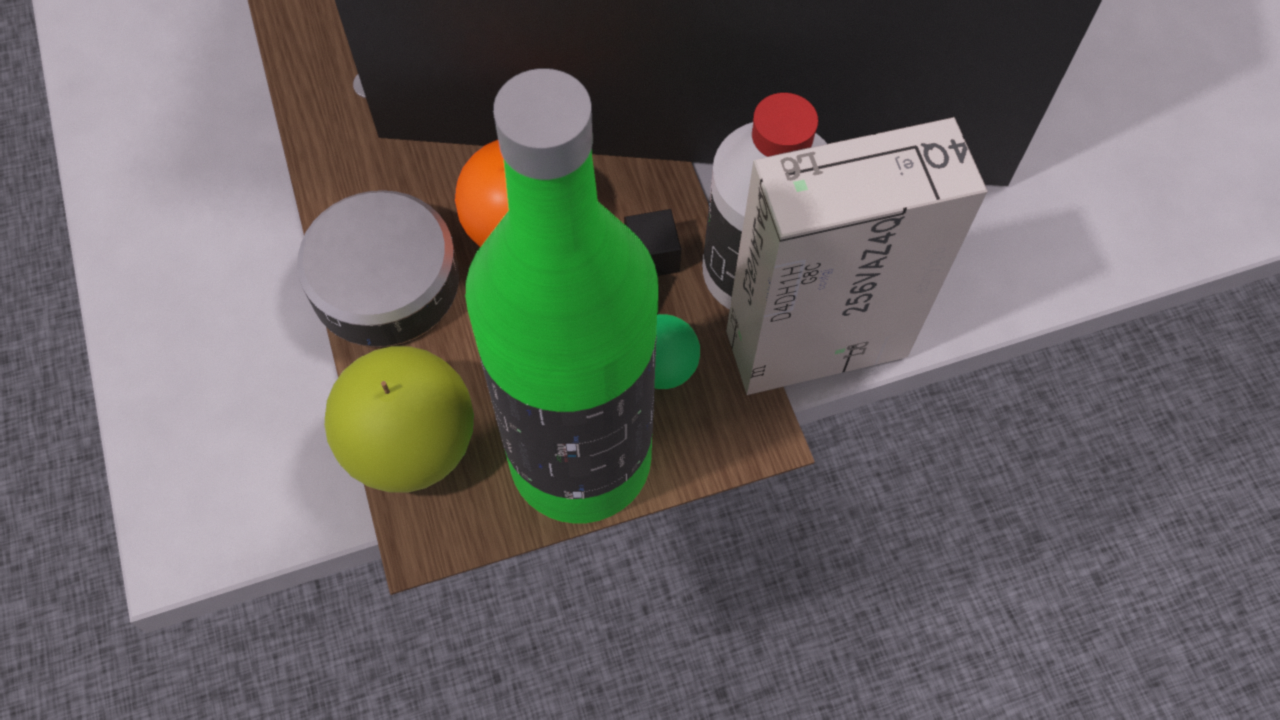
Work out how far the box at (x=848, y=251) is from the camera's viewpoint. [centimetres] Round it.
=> About 54 cm.
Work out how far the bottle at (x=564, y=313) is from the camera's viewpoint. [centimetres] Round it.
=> About 44 cm.
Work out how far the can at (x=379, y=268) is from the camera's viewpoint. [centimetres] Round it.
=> About 65 cm.
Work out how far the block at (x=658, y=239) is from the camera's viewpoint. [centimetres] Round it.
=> About 67 cm.
